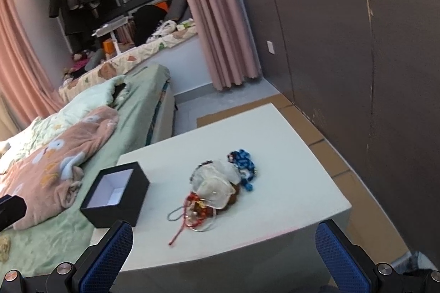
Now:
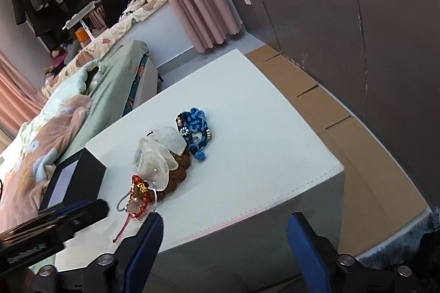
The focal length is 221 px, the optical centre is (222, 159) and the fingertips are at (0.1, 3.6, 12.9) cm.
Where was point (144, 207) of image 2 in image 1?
[201, 220]
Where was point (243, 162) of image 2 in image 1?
[283, 195]
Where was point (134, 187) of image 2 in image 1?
[192, 203]
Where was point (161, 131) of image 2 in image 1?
[218, 163]
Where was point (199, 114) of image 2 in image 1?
[246, 155]
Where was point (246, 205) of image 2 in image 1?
[288, 224]
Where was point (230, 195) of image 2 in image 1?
[274, 217]
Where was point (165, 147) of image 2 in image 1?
[225, 176]
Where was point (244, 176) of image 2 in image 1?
[284, 205]
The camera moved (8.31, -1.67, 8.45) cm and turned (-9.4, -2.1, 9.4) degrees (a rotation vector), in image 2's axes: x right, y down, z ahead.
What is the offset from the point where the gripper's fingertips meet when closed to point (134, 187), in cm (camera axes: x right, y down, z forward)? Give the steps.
In image 1: (192, 203)
Lens distortion: too large to triangulate
Depth ≈ 25.8 cm
Right of the camera ≈ -11.0 cm
Down from the camera ≈ 3.5 cm
Offset = (right, down, depth) − fingertips = (-11.0, 3.5, 25.8) − (0.1, 3.6, 12.9) = (-11.1, -0.1, 12.9) cm
Is that point where the fingertips would close? no
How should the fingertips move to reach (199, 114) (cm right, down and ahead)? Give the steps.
In image 1: (246, 155)
Lens distortion: small
Corrected for the turn = (246, 155) rotated by (9.4, 2.1, -9.4) degrees = (251, 114)
Parallax in x = 251 − 199 = 52 px
Pixels from centre = 251 − 222 = 29 px
Depth = (focal length × move right − pixels from centre × move ahead) ÷ parallax = (221 × 8.31 − 29 × 8.45) ÷ 52 = (1836.51 − 245.05) ÷ 52 = 1591.46 ÷ 52 = 30.6 cm
Right of the camera = (x − centre x) × depth ÷ focal length = (199 − 222) × 30.6 ÷ 221 = -3.2 cm
Down from the camera = (y − centre y) × depth ÷ focal length = (114 − 159) × 30.6 ÷ 221 = -6.2 cm
Offset = (right, down, depth) − fingertips = (-3.2, -6.2, 30.6) − (0.1, 3.6, 12.9) = (-3.3, -9.8, 17.7) cm
Is that point where the fingertips would close? no
